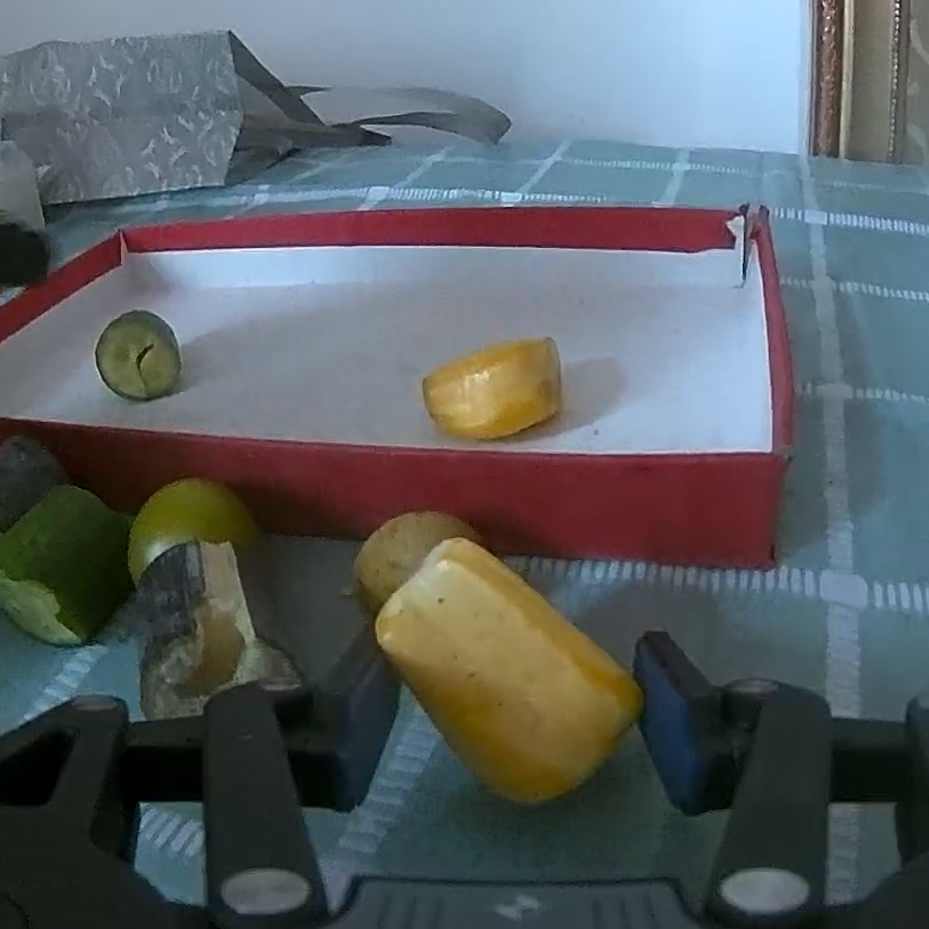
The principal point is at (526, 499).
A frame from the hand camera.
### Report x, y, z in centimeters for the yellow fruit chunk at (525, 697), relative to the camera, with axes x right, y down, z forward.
(0.2, 3.9, 12.4)

